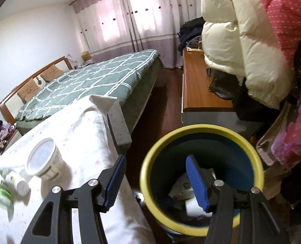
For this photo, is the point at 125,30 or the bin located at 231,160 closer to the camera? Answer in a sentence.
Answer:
Of the point at 125,30 and the bin located at 231,160, the lower depth value goes to the bin located at 231,160.
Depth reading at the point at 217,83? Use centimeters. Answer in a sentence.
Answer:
The distance from the camera to the point at 217,83 is 55.9 centimeters.
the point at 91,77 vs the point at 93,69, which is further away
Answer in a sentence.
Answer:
Of the point at 91,77 and the point at 93,69, the one sitting further away is the point at 93,69.
